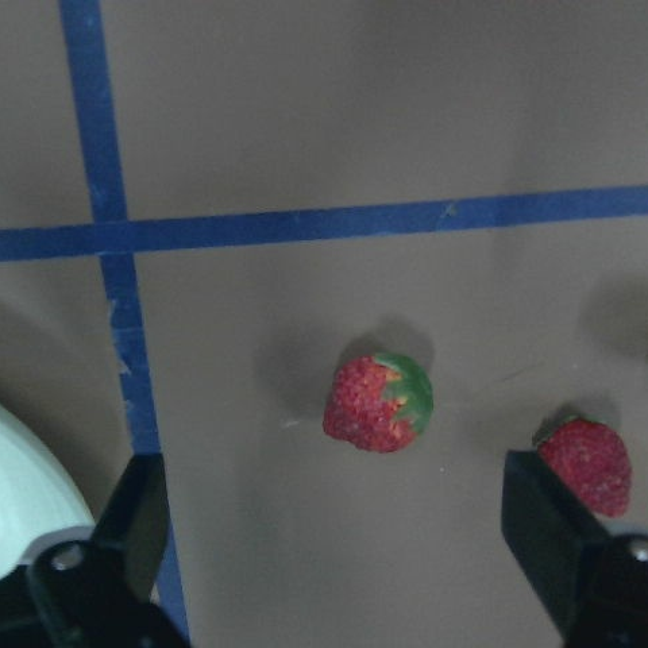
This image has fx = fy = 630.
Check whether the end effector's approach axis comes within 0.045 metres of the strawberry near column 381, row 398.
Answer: yes
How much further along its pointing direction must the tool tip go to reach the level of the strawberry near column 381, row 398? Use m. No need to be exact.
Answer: about 0.03 metres
